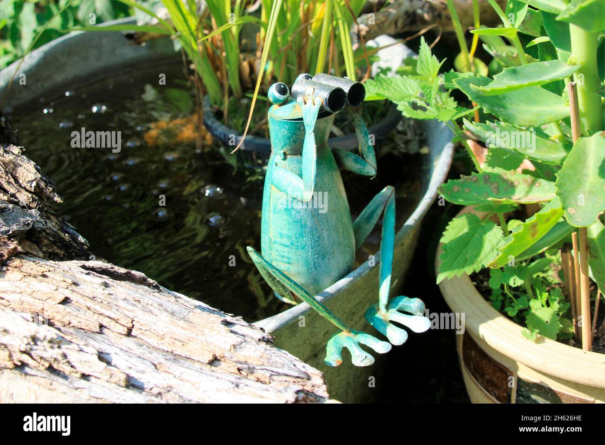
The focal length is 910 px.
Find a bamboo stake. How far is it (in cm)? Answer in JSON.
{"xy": [582, 239], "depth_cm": 83.2}
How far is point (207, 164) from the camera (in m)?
1.182
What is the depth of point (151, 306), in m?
0.766
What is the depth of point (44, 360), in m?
0.714
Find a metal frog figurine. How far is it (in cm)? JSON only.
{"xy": [325, 214], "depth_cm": 85.2}
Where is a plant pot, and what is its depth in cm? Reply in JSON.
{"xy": [265, 143], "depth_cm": 109.2}
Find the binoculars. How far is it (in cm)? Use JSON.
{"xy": [331, 91], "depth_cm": 77.8}
